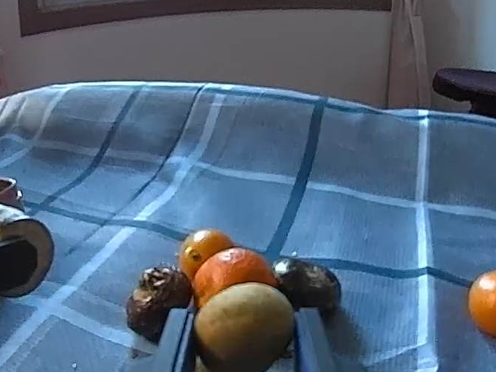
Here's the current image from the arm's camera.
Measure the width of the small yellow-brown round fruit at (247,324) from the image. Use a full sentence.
The span of the small yellow-brown round fruit at (247,324) from edge to edge is 1.0 inches.
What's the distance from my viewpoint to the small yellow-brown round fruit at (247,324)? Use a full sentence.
The depth of the small yellow-brown round fruit at (247,324) is 4.1 inches.
